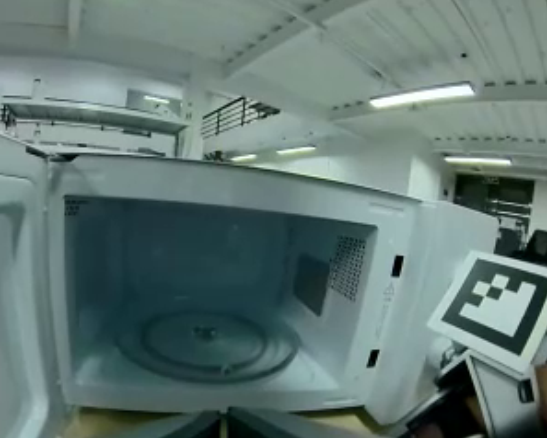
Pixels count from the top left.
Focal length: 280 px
Estimate depth: the spot at (295, 159). No need to be exact.
5.9 meters.

Relative to the camera, is the spot at (404, 43) nearer than the spot at (334, 102)?
Yes.

Looking at this photo, what's the depth of the spot at (223, 157)? No need to be exact.
5.4 meters.

Check whether the spot at (323, 120) lies at a greater depth than the spot at (48, 310).
Yes.

Tell me how far it is between the spot at (323, 120) and the spot at (295, 159). No need to be exact.
1.3 meters.

What distance separates the spot at (404, 43) from the spot at (48, 310)? No need to be exact.
3.6 meters.

